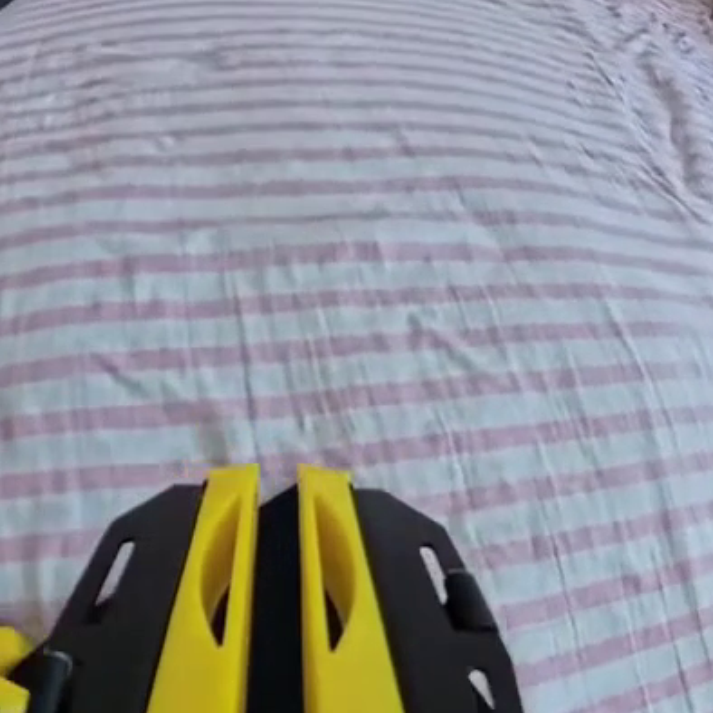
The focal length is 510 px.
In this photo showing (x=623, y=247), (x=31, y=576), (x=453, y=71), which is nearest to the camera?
(x=31, y=576)

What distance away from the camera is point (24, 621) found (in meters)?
0.220

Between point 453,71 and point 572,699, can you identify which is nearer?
point 572,699

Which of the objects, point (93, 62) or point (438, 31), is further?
point (438, 31)

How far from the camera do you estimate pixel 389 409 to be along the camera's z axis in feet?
1.117

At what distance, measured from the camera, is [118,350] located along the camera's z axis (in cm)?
32.0

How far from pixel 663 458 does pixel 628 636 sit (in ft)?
0.474

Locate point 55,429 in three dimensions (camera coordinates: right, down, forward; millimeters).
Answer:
(-191, 40, 284)

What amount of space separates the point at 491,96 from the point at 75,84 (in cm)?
46.0

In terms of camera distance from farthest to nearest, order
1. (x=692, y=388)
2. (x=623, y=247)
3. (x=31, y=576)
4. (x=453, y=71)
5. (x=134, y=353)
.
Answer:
1. (x=453, y=71)
2. (x=623, y=247)
3. (x=692, y=388)
4. (x=134, y=353)
5. (x=31, y=576)

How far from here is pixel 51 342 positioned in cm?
31.3

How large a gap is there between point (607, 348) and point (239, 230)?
0.311 meters

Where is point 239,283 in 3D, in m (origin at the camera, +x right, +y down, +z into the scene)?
(-0.083, -0.055, 0.367)

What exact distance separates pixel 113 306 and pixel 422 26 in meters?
0.581

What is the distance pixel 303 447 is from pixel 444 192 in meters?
0.277

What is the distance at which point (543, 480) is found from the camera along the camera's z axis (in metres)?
0.339

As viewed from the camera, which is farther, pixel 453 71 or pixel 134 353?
pixel 453 71

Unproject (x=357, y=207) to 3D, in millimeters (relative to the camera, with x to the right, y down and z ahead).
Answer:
(3, -126, 427)

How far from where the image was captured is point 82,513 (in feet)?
0.861

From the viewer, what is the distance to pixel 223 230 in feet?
1.274

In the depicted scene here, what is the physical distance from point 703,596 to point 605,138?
52.8 cm

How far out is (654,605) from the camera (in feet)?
1.015

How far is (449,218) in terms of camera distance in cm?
44.4
